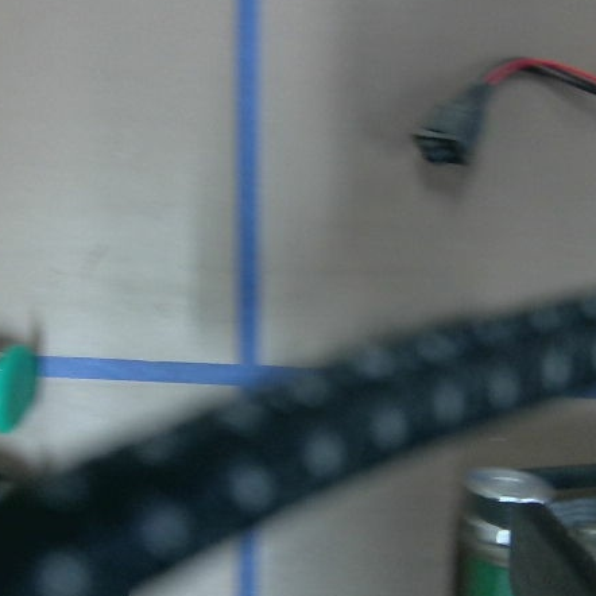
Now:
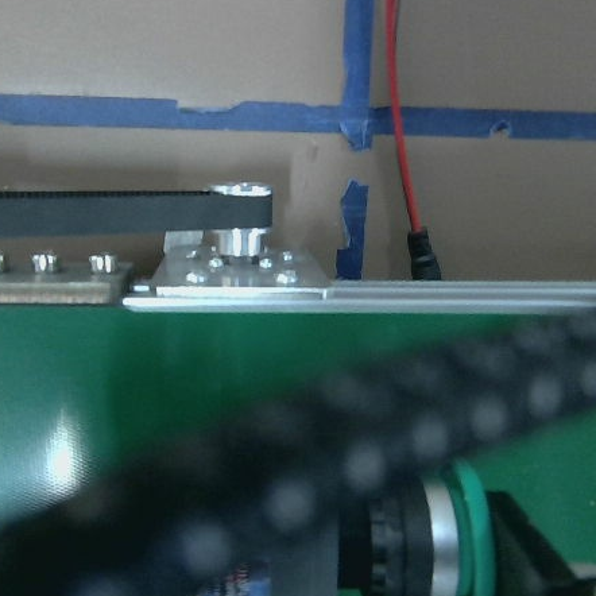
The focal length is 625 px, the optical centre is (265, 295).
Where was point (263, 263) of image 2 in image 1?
out of view
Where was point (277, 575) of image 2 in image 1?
out of view
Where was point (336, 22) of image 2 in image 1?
out of view
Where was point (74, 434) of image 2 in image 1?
out of view
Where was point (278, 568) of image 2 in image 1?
out of view
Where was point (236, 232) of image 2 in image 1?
out of view
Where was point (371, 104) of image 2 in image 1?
out of view
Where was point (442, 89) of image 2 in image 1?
out of view
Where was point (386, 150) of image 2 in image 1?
out of view
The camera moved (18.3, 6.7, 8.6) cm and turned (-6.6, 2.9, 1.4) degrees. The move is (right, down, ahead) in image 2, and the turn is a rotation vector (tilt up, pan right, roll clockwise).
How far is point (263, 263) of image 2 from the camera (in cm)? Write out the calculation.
Same point in image 1: out of view, so can't triangulate
Depth: about 18.9 cm
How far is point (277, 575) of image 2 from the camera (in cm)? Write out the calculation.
Same point in image 1: out of view, so can't triangulate
Depth: about 13.9 cm
